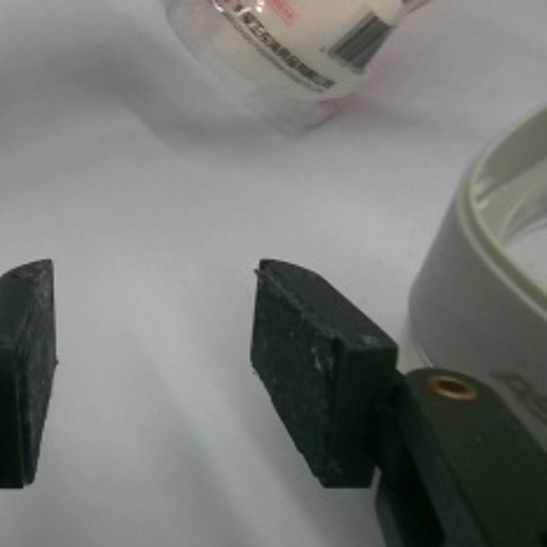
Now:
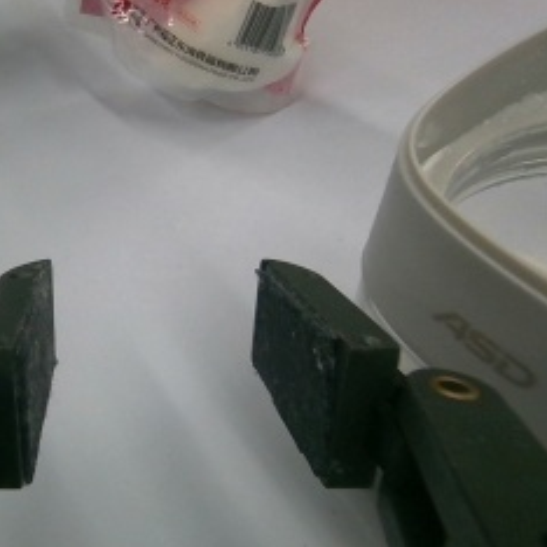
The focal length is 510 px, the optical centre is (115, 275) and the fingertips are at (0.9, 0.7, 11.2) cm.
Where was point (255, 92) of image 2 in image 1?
[315, 103]
